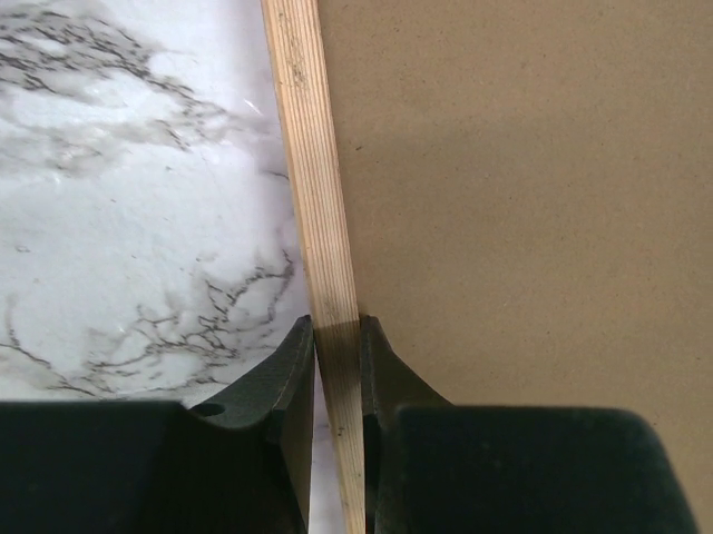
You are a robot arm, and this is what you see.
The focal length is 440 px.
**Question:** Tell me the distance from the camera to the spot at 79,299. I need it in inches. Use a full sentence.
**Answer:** From the lens, the spot at 79,299 is about 5.7 inches away.

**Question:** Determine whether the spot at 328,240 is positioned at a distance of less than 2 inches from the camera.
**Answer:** No.

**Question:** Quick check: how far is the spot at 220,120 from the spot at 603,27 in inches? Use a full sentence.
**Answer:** The segment joining the spot at 220,120 and the spot at 603,27 has a length of 5.1 inches.

